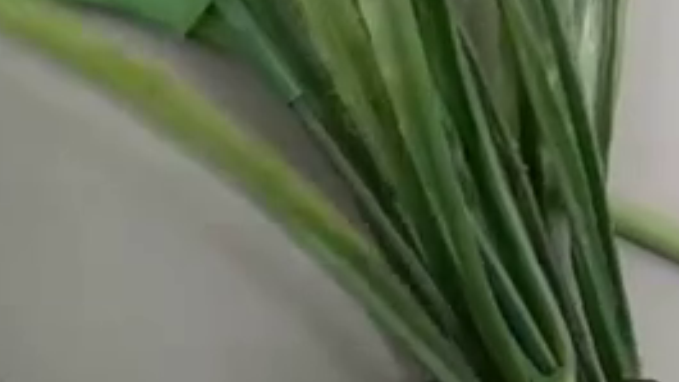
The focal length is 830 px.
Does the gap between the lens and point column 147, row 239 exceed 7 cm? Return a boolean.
True
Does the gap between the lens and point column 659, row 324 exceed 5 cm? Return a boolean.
True
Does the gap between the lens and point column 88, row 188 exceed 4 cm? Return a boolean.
True
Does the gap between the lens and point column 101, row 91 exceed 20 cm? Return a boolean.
False
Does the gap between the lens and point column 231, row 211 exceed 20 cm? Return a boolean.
False
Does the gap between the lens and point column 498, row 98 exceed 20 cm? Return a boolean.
False
